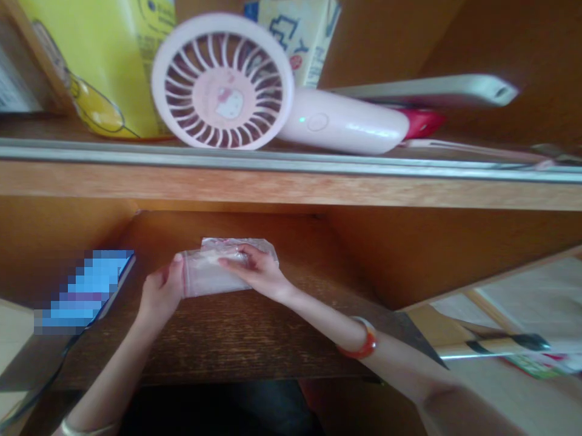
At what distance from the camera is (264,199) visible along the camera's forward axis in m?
0.11

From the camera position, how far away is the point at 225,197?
101mm

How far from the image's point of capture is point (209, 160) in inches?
3.36

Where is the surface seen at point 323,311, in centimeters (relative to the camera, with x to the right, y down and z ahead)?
(4.0, 16.3, 27.2)

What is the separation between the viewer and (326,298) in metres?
0.39

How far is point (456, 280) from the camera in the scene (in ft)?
1.02

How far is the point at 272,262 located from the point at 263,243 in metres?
0.19

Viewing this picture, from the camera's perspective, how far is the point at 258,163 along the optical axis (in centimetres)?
9.2

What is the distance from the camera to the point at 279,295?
0.854ft

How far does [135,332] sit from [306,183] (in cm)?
28.1

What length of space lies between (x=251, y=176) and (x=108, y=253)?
357 millimetres

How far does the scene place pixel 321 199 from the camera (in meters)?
0.12

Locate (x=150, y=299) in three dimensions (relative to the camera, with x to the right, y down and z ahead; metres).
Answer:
(-0.179, 0.140, 0.212)

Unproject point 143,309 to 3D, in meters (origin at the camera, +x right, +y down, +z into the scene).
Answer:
(-0.181, 0.154, 0.203)

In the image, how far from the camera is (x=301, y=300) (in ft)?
0.88
